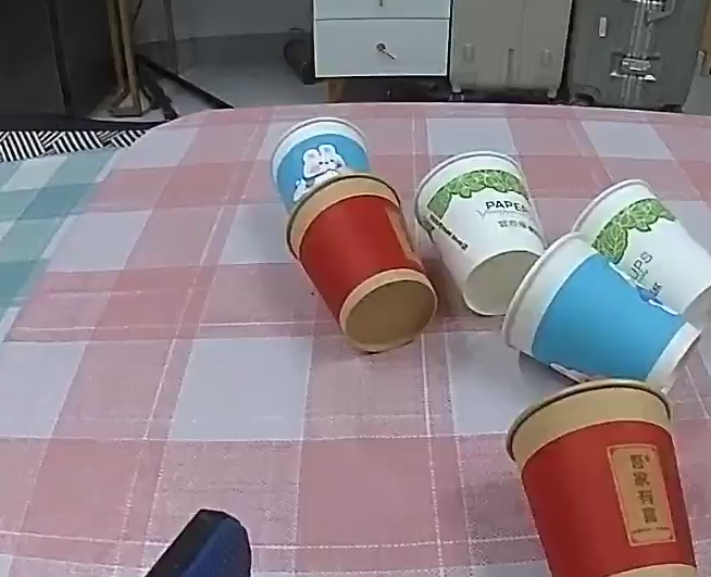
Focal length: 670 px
From the lens, the spot at pixel [434, 208] is about 16.6 inches away.
The range from the camera to the spot at pixel [349, 251] is 14.7 inches.
The spot at pixel [312, 539] has a depth from the camera of 11.5 inches.
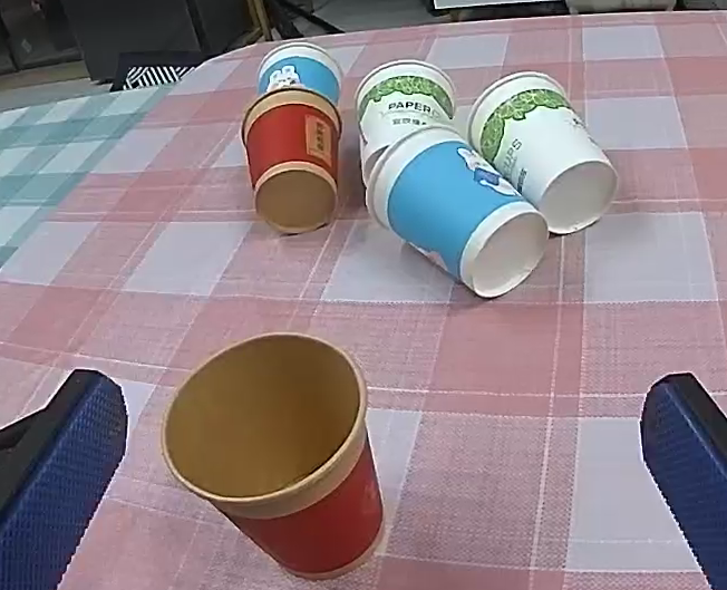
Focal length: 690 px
From the lens, the spot at pixel [279, 457] is about 11.3 inches away.
The range from the camera to the spot at pixel [282, 471] is 11.4 inches.
The spot at pixel [467, 11] has a depth from the camera of 73.3 inches.
